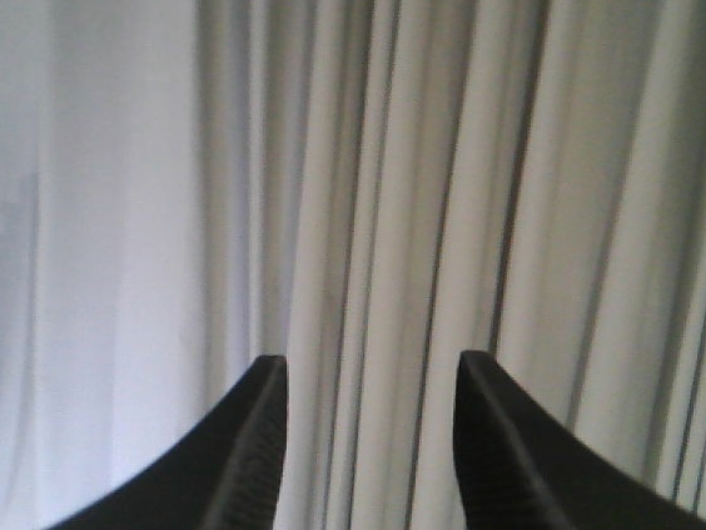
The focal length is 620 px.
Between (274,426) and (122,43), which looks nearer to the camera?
(274,426)

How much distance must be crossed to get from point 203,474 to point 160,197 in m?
0.939

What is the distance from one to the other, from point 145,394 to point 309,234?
1.197 ft

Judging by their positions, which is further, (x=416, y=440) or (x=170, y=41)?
(x=416, y=440)

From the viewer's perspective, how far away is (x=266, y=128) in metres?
0.972

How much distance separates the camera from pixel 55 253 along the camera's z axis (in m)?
0.956

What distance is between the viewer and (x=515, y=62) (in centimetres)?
93.6

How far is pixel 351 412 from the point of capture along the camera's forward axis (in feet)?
3.531

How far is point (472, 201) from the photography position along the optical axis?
3.191 feet

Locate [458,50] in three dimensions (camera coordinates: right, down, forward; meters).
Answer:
(0.166, -0.335, 0.955)

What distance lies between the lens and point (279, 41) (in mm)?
952

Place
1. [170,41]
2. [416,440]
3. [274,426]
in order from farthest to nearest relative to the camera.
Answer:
[416,440] > [170,41] > [274,426]

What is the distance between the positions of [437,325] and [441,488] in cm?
30.2

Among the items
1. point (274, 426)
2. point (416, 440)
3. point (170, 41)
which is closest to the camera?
point (274, 426)

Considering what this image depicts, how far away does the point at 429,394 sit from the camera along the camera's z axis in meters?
1.057

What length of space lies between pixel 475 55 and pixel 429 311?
42.6 cm

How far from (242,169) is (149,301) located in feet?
0.839

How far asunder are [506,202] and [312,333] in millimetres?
392

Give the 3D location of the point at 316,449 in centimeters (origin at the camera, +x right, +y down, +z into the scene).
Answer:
(-6.6, 33.2, 113.4)

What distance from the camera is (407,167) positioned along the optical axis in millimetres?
955

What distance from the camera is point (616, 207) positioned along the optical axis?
96.2cm

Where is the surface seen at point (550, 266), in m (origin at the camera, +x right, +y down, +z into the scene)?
(0.319, 0.002, 0.993)

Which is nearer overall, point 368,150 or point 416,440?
point 368,150
